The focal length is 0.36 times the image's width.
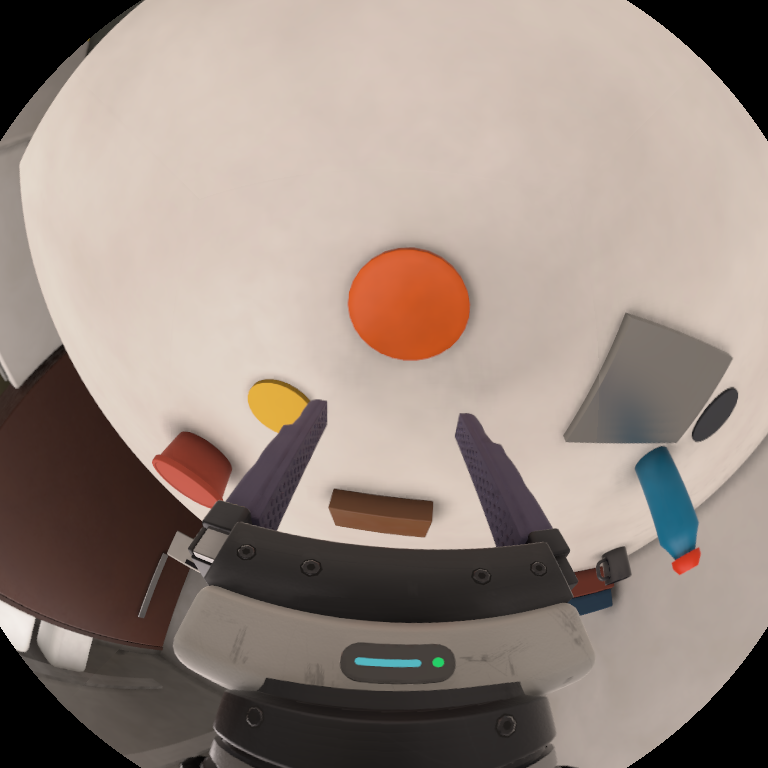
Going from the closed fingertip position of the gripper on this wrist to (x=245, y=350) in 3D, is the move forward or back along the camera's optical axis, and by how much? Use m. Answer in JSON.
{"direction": "forward", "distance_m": 0.026}

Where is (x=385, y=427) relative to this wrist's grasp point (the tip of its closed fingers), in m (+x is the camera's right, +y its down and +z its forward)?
(-0.004, 0.014, 0.057)

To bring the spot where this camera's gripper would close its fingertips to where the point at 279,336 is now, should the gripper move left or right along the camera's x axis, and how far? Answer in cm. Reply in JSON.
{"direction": "left", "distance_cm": 7.9}

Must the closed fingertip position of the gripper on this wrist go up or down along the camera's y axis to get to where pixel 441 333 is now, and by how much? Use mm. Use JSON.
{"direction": "up", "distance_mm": 51}

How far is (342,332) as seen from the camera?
172 mm

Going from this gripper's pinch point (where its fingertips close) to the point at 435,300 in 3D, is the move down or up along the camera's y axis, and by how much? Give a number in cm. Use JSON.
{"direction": "up", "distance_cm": 6.7}

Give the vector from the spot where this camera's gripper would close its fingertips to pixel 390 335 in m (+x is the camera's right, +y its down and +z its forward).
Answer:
(-0.001, -0.050, -0.007)

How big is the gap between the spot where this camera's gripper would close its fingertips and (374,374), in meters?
0.04

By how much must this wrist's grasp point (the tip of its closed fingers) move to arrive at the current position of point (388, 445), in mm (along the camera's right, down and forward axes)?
(-1, 33, 73)

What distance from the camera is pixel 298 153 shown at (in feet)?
0.34

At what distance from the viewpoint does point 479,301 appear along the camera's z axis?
14.5cm

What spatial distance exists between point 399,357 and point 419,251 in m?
0.07

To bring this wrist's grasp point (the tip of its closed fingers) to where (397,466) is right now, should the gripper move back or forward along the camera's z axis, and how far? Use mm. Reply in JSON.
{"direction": "forward", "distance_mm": 92}

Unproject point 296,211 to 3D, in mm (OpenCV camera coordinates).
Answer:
(-48, -95, 125)

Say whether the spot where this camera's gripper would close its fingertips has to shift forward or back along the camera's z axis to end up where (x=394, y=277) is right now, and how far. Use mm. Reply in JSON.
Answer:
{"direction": "back", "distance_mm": 30}

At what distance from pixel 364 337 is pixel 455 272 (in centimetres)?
6.6

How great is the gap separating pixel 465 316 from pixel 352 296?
0.06 metres

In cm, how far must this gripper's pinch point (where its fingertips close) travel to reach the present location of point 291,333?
8.9

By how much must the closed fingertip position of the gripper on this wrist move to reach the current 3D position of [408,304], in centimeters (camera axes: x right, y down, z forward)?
(0.8, -6.5, -2.1)

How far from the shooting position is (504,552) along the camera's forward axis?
53 millimetres
